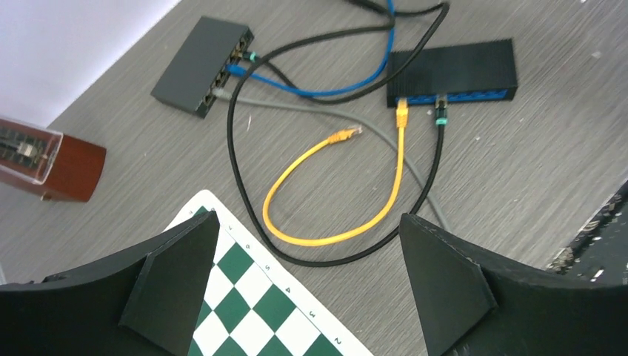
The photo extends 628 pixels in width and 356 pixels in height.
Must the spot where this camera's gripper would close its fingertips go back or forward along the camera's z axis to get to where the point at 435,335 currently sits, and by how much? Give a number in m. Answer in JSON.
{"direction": "back", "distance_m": 0.042}

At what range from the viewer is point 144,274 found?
0.084m

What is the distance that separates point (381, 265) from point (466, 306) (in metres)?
0.264

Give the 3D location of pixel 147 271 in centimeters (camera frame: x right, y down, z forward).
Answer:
(-4.5, 2.5, 8.6)

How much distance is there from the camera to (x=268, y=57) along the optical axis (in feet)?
1.564

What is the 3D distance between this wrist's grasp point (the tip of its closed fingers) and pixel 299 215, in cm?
23.7

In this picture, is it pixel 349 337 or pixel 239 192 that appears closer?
pixel 349 337

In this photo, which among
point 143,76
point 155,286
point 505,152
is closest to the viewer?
point 155,286

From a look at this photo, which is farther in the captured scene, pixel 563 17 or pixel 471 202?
pixel 563 17

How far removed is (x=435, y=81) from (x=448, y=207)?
0.145m

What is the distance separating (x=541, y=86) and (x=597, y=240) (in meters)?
0.174

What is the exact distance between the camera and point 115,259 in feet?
0.289

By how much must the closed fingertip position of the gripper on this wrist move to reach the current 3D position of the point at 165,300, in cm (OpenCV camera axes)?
(-4.2, 1.8, -5.4)

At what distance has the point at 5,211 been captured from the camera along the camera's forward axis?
533 millimetres

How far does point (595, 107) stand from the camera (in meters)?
0.335

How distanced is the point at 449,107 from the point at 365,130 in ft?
0.337

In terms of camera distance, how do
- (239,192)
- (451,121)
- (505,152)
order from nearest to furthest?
(505,152) < (451,121) < (239,192)

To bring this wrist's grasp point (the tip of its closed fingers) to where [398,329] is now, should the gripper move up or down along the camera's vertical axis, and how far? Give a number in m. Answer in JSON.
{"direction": "down", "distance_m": 0.131}

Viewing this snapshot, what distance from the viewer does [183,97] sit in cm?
47.4

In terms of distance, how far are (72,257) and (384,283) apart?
1.448 feet

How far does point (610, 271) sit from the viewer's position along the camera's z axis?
0.929ft

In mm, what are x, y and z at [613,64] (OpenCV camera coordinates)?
(325, -124, 344)

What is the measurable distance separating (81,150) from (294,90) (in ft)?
1.098

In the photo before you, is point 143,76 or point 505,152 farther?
point 143,76

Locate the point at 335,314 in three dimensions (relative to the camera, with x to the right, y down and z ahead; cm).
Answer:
(2.3, 14.3, 33.5)

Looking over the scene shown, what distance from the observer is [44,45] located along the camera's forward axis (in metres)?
0.523

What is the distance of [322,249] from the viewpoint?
1.192 ft
